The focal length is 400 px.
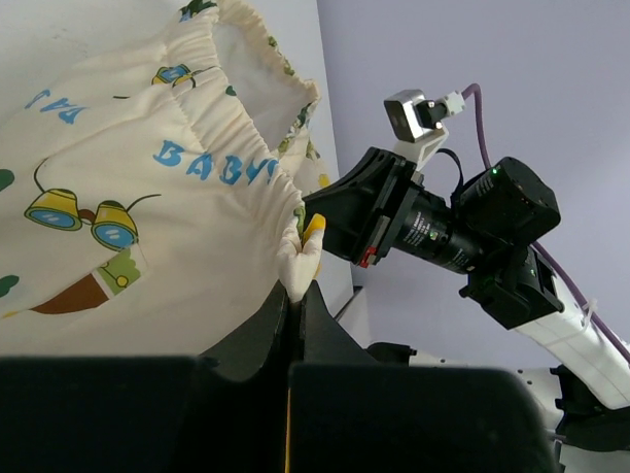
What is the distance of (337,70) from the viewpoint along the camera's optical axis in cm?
78.9

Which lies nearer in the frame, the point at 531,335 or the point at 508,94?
the point at 531,335

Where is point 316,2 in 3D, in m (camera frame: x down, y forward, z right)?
(-0.431, 0.739, 0.003)

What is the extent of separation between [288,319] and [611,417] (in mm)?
536

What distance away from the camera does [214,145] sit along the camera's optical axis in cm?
17.2

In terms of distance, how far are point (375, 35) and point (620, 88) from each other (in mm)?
414

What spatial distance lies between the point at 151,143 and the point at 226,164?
0.110 feet

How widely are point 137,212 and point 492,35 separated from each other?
718 mm

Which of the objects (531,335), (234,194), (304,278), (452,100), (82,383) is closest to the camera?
(82,383)

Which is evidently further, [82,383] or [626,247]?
[626,247]

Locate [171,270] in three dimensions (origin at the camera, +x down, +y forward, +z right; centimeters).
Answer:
(1.4, 16.8, -6.0)

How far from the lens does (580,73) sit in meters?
0.649

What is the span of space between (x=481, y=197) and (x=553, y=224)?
0.213 ft

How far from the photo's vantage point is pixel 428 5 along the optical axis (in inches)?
27.75

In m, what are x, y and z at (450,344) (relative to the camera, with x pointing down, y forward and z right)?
(0.230, 0.853, 0.288)

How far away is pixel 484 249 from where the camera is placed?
37.6 cm

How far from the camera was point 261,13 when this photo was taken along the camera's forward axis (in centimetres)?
55.5

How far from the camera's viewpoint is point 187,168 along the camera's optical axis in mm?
170

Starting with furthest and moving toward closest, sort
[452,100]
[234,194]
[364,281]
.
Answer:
[364,281]
[452,100]
[234,194]

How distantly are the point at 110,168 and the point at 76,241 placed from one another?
0.034 metres

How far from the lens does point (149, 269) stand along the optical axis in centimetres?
16.8

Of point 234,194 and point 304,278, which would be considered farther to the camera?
point 234,194

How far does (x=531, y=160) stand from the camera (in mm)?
706
